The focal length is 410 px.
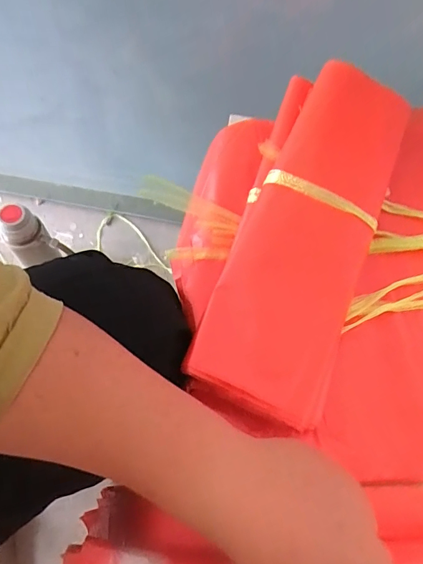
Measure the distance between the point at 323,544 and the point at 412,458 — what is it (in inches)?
5.98

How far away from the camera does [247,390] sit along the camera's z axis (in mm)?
324

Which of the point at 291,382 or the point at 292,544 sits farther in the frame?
the point at 291,382

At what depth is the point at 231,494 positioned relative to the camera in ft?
0.766

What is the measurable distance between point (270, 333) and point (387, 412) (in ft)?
0.427

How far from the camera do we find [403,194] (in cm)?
44.1

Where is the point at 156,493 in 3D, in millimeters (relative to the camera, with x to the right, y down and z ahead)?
(-31, 117, 231)

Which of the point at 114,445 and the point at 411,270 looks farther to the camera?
the point at 411,270

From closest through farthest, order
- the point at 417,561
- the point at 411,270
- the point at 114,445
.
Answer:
the point at 114,445 → the point at 417,561 → the point at 411,270

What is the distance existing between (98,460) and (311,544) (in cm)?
13.0

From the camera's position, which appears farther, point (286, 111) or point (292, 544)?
point (286, 111)

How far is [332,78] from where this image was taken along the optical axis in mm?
434

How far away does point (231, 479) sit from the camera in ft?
0.772

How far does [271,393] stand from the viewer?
324 mm

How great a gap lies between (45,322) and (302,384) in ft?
0.657

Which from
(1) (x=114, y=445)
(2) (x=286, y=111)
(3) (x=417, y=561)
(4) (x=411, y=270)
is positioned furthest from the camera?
(2) (x=286, y=111)

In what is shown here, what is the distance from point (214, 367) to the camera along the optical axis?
0.328 meters

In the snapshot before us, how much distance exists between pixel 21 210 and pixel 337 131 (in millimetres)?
471

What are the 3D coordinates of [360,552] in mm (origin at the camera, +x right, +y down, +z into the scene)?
(87, 158, 243)

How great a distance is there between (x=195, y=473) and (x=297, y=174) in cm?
27.8

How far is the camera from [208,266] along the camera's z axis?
396 mm

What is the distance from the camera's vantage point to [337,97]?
1.408ft

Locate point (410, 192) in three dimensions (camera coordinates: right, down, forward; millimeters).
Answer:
(213, -95, 442)
